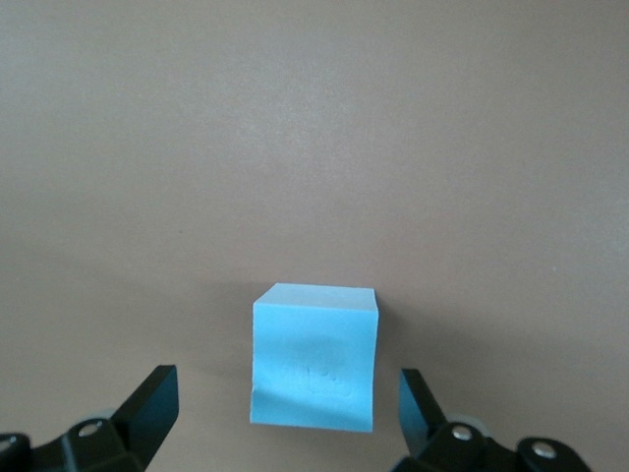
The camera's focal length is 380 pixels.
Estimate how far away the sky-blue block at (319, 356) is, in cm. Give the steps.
True size ≈ 5.6 cm
Endpoints: (254, 353), (374, 360)
Size in the image = √((374 − 254)² + (360 − 353)²) = 120 px
Depth = focal length × true size ÷ size in the image = 380 × 5.6 ÷ 120 = 17.7 cm
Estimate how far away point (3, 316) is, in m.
0.257
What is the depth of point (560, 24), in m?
0.218
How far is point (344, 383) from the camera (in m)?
0.176
